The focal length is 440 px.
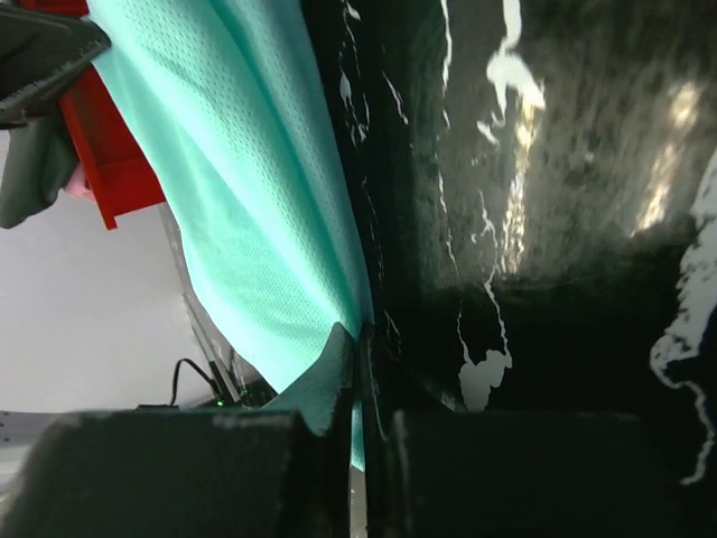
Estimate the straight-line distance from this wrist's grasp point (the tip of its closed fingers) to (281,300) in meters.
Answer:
0.045

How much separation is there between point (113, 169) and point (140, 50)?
38.7 cm

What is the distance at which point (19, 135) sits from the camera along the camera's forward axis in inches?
16.16

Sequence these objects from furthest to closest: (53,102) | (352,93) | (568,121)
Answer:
(53,102)
(352,93)
(568,121)

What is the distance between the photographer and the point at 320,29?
120mm

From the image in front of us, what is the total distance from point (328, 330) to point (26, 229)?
2.492 feet

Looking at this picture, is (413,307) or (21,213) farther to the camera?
(21,213)

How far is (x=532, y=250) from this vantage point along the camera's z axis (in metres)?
0.081

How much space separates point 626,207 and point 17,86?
33.3 centimetres

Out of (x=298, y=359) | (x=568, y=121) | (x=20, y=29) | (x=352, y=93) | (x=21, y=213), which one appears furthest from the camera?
(x=21, y=213)

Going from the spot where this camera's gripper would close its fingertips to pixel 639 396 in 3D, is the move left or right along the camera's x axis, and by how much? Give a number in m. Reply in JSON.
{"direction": "right", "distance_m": 0.047}

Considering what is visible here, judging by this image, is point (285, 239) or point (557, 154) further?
point (285, 239)

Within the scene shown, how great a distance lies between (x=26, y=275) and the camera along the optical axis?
2.378ft

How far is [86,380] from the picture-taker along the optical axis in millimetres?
856

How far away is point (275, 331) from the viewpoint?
0.190m

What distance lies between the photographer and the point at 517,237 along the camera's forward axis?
84mm

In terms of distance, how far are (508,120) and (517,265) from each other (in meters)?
0.027

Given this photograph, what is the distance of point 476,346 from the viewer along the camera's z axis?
4.14 inches

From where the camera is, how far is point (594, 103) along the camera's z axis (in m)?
0.063

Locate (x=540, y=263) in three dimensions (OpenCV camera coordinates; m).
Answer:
(0.033, -0.002, 0.081)

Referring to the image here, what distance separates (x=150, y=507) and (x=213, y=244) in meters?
0.196

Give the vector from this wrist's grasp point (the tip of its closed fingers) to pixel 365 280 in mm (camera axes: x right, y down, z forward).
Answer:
(3, -17, -9)

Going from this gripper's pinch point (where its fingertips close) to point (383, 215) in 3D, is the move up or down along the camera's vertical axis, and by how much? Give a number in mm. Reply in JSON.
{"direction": "up", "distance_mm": 36}

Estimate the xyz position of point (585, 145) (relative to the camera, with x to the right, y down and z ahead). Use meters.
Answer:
(0.034, -0.020, 0.066)

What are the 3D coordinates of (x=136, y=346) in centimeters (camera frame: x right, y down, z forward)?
(-46.0, 14.8, 88.4)

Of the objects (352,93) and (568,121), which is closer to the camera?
(568,121)

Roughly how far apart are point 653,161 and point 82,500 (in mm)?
72
